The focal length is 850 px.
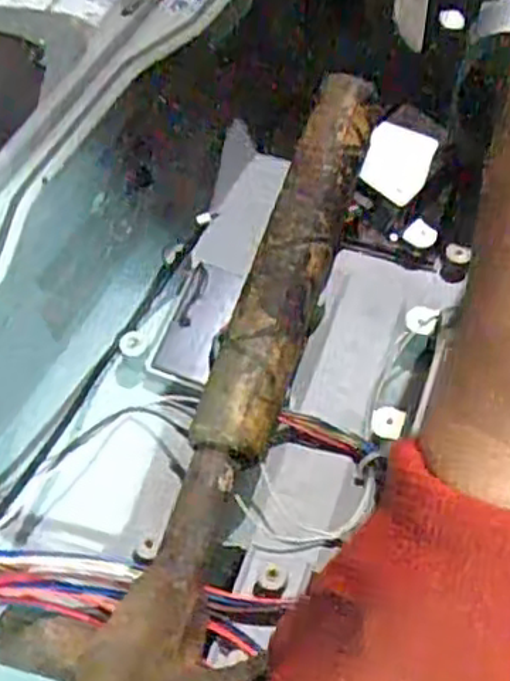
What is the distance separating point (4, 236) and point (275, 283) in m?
0.120

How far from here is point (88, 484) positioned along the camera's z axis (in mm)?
392

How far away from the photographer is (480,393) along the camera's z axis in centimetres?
23.0

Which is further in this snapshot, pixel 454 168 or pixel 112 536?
pixel 454 168

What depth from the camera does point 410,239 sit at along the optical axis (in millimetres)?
440

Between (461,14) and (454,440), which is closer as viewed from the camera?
(454,440)

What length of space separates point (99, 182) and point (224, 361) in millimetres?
94

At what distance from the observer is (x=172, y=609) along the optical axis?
32.0 cm

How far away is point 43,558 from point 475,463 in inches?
7.42

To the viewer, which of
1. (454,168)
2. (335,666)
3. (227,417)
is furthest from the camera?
(454,168)

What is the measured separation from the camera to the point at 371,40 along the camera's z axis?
450 mm

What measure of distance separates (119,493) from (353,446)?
110 mm

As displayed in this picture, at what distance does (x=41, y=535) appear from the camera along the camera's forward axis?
37.9cm

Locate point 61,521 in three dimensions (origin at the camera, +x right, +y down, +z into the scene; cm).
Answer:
(-8.7, 8.1, 38.2)

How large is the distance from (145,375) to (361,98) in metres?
0.170

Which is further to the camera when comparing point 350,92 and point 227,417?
point 350,92

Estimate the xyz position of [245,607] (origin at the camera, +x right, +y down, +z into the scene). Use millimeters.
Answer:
(-4, 109, 344)

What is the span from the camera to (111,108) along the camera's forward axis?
0.356 meters

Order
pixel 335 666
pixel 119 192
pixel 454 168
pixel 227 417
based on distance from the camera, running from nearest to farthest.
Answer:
pixel 335 666
pixel 227 417
pixel 119 192
pixel 454 168

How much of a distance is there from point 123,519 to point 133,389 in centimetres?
6.2

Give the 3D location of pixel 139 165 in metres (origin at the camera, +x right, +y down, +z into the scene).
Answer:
(-0.051, -0.078, 0.386)

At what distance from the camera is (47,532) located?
14.95 inches

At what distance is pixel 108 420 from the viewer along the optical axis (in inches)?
15.89
